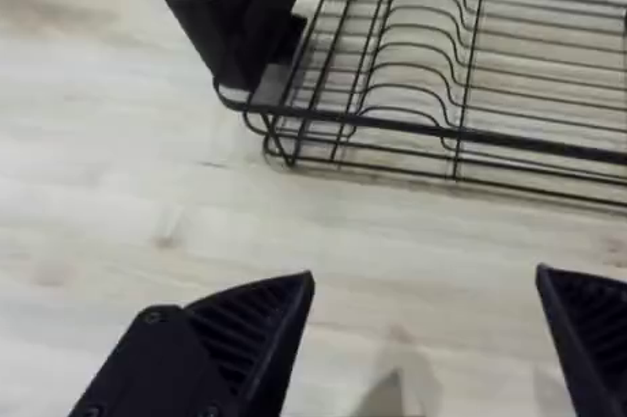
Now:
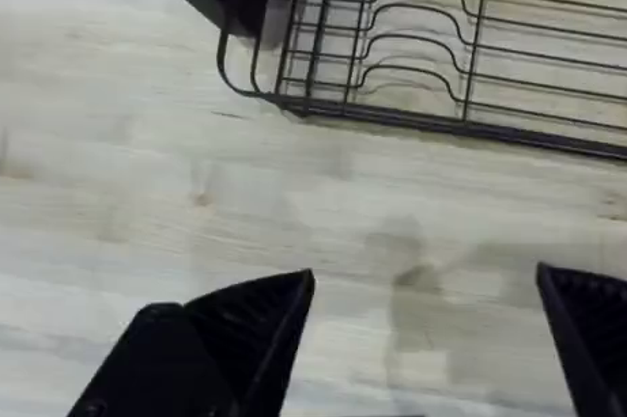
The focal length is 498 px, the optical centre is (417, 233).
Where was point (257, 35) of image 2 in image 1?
[252, 89]
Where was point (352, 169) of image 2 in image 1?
[338, 215]
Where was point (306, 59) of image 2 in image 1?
[299, 120]
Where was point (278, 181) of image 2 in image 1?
[255, 226]
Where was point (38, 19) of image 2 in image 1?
[39, 84]
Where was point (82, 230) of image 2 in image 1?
[18, 273]
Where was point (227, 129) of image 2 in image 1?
[209, 177]
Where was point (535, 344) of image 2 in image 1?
[549, 406]
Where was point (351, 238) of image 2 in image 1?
[332, 284]
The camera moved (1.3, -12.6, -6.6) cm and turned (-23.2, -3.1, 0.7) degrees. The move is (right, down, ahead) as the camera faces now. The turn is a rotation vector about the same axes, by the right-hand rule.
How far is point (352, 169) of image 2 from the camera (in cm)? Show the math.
Match in image 1: (338, 215)
Lens distortion: small
Corrected for the turn = (338, 215) rotated by (23.2, 3.1, -0.7) degrees = (357, 0)
Parallax in y = 0 - 169 = -169 px
Pixels from centre = 0 - 233 = -233 px
Depth = (focal length * move down - pixels from centre * move ahead) / parallax = (498 * (-12.6) - (-233) * (-6.6)) / (-169) = (-6274.8 - 1537.8) / (-169) = -7812.6 / (-169) = 46.2 cm
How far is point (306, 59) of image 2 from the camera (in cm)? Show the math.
Match in image 1: (299, 120)
Lens distortion: small
Corrected for the turn = (299, 120) rotated by (23.2, 3.1, -0.7) degrees = (304, -123)
Parallax in y = -123 - 59 = -182 px
Pixels from centre = -123 - 233 = -356 px
Depth = (focal length * move down - pixels from centre * move ahead) / parallax = (498 * (-12.6) - (-356) * (-6.6)) / (-182) = (-6274.8 - 2349.6) / (-182) = -8624.4 / (-182) = 47.4 cm
